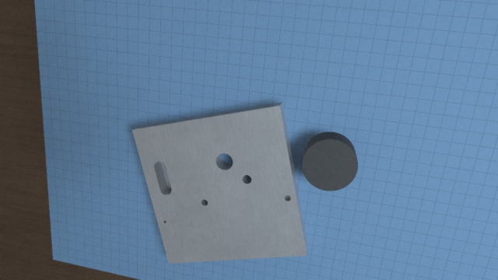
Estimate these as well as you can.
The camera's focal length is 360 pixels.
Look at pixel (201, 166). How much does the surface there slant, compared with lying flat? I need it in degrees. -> 0°
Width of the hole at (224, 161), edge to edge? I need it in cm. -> 2.1 cm
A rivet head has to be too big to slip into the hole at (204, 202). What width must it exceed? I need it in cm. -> 0.9 cm
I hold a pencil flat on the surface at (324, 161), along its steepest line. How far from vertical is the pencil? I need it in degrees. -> 90°
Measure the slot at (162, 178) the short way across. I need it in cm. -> 1.6 cm
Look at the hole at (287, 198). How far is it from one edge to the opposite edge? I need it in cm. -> 0.8 cm
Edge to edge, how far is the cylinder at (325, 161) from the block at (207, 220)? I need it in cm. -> 1.4 cm
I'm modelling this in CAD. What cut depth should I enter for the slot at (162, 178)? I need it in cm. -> 2.0 cm
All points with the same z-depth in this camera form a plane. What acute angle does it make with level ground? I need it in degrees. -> 19°
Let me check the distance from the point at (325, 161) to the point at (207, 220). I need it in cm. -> 17.2 cm
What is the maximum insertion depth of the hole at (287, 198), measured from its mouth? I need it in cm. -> 0.9 cm
